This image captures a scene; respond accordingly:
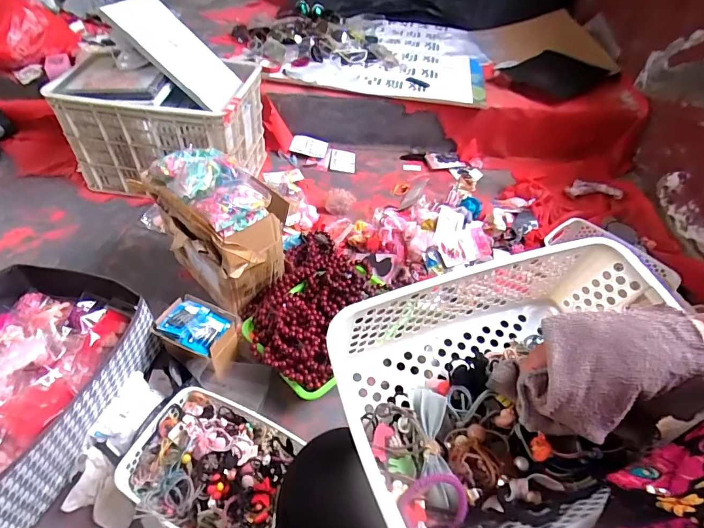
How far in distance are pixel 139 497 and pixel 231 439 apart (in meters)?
0.155

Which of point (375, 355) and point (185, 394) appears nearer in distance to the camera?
point (375, 355)

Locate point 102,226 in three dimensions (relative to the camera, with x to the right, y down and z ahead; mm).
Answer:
(-736, -110, 1194)

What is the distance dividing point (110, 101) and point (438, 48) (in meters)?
1.417

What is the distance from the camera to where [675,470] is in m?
0.246

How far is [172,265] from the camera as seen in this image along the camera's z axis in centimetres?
110.3

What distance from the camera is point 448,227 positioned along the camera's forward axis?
112.4cm

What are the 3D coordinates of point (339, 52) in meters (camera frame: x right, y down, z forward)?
(-0.052, -0.865, 1.714)

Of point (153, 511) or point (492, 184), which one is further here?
point (492, 184)

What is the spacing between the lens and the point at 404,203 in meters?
1.327

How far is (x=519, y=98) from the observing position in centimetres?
149.7

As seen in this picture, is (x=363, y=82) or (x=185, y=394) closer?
(x=185, y=394)

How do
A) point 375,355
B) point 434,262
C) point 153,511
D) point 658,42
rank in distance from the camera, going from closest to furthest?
point 375,355, point 153,511, point 434,262, point 658,42

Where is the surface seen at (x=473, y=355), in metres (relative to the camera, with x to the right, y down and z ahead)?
(0.120, 0.091, 0.410)

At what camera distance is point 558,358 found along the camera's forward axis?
29.6 cm

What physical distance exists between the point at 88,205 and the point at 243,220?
73.6 cm

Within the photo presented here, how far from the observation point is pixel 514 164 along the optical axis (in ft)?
5.150

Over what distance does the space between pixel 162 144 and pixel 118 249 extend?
1.052 ft

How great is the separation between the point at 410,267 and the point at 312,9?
1733 mm

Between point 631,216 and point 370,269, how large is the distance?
0.874 meters

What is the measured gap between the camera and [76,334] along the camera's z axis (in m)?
0.747

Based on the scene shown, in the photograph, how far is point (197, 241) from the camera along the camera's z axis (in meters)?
0.820

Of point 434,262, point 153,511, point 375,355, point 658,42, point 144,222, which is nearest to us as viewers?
point 375,355
